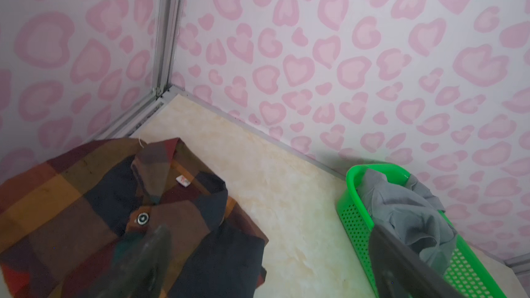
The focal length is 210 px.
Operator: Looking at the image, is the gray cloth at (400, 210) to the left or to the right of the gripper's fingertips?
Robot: right
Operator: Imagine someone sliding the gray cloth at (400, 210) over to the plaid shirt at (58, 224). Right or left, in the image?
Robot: left
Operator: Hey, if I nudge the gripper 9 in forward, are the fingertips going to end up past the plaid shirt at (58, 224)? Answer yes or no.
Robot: yes
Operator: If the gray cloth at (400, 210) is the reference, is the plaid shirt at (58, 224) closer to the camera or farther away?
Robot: closer
